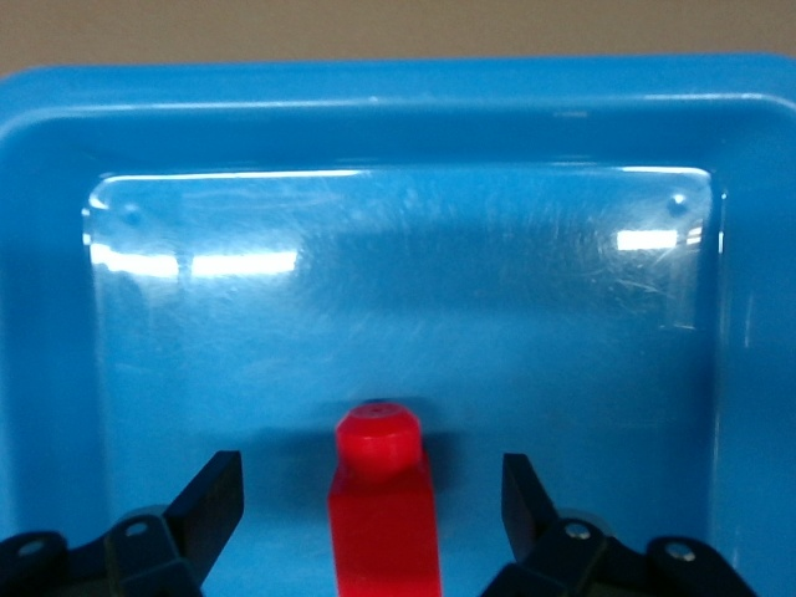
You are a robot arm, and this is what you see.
how far sideways is the blue tray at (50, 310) from the tool tip
Left by 10.1 centimetres.
Need the left-right offset of the red block wrt the fingertips.
Right by 0.5 centimetres.
wrist view, how much up or down to line the jaws with the blue tray?
Up by 6.1 centimetres.
